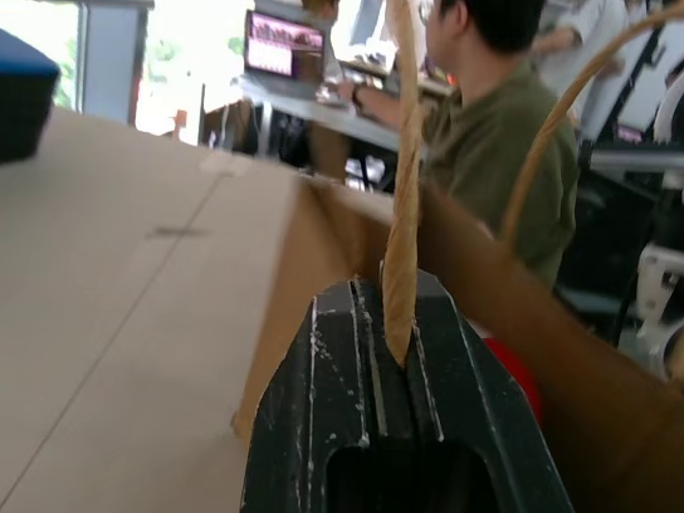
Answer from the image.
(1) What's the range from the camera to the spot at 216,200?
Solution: about 55.1 cm
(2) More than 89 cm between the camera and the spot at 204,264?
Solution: no
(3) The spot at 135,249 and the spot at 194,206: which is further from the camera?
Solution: the spot at 194,206
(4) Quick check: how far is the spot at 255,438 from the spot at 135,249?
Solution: about 39.6 cm
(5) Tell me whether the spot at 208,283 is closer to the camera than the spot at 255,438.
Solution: no
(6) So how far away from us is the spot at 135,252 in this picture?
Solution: about 41.4 cm
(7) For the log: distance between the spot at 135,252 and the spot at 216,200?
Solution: about 15.3 cm
